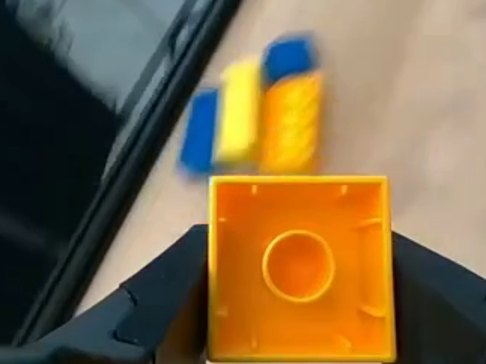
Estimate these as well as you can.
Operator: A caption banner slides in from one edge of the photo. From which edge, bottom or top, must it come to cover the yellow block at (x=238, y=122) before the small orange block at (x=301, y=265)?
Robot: top
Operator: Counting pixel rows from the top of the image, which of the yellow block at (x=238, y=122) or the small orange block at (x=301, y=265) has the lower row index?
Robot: the yellow block
